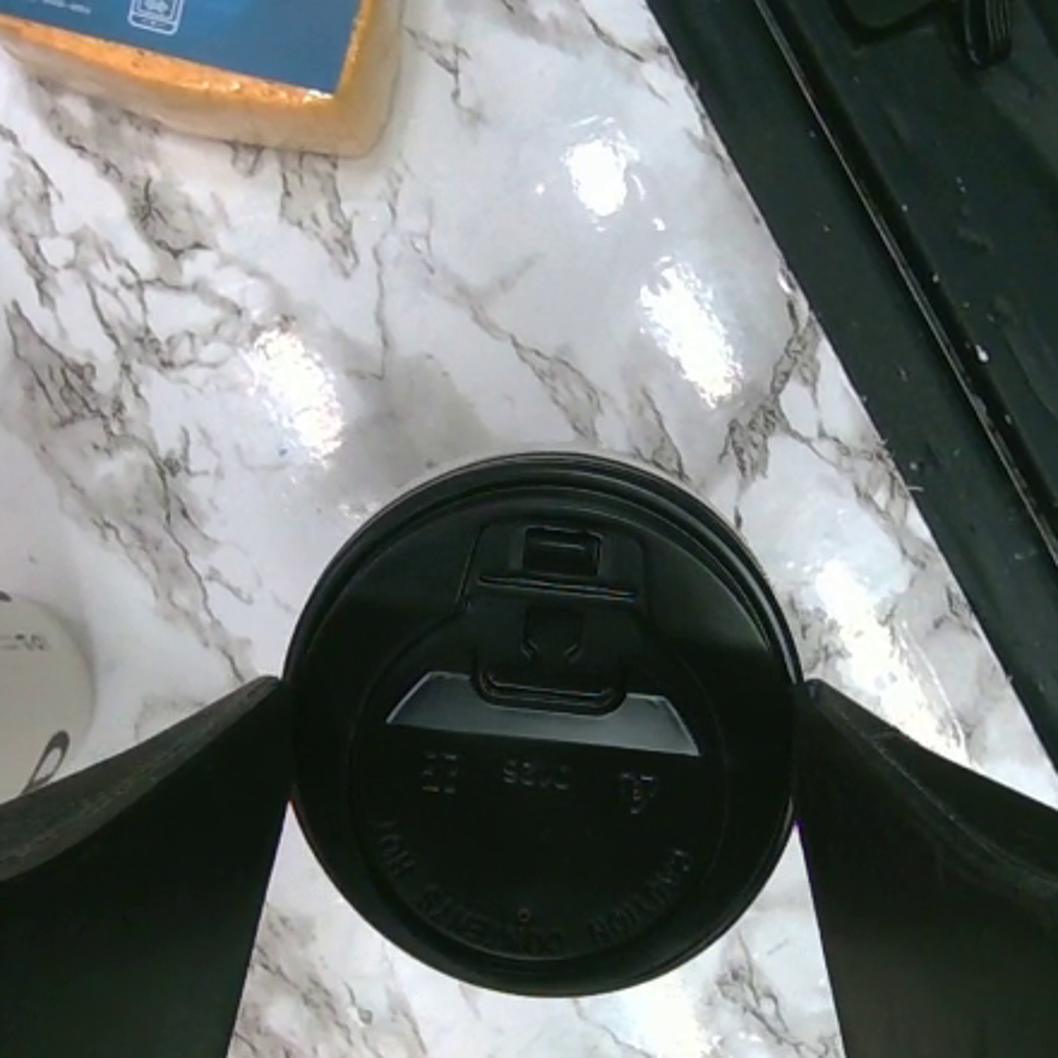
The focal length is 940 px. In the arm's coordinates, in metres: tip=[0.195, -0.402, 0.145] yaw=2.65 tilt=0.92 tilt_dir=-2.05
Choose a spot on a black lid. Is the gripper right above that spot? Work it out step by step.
Black lid: pixel (543, 672)
Going straight down, the gripper lands at: (539, 705)
Error right in the picture ≈ 0.001 m
Error up in the picture ≈ 0.005 m
Picture right, in the arm's axes = (cos(yaw), sin(yaw)) = (cos(2.65), sin(2.65)) = (-0.882, 0.472)
Picture up, in the arm's axes = (-sin(yaw), cos(yaw)) = (-0.472, -0.882)
Move = error right × picture right + error up × picture up = 0.001 × (-0.882, 0.472) + 0.005 × (-0.472, -0.882) = (-0.003, -0.004) m
Goal = tip + move = (0.195, -0.402) + (-0.003, -0.004) = (0.192, -0.406) m
Distance to move = √((-0.003)² + (-0.004)²) = 0.005 m
Lined up (within 0.02 m)? 0.005 < 0.02, so yes
